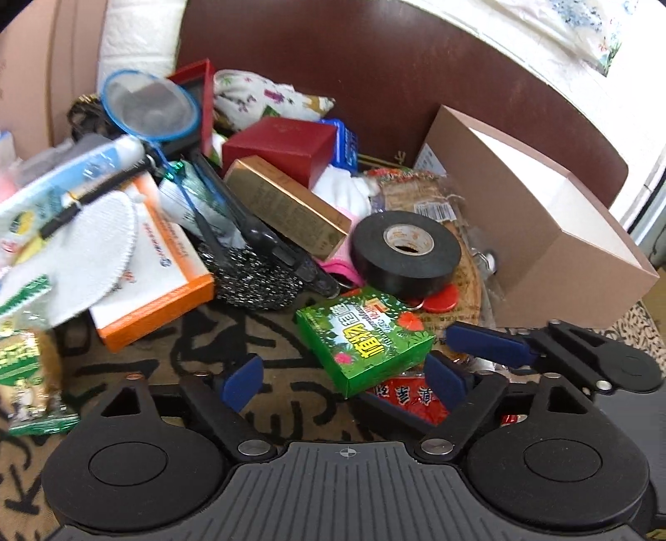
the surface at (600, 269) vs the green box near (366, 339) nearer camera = green box near (366, 339)
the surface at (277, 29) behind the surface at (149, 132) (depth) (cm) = 8.7
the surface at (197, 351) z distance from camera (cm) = 16.1
